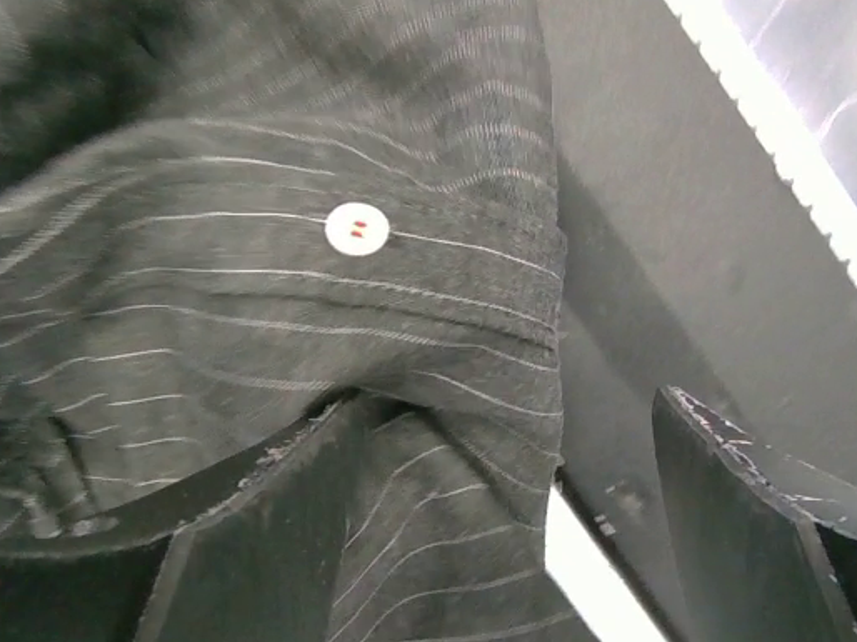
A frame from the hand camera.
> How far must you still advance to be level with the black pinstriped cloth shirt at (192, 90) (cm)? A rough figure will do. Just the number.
10
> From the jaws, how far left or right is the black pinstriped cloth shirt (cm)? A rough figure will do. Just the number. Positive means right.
-9
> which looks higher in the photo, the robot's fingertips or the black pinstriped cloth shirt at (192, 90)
the black pinstriped cloth shirt at (192, 90)
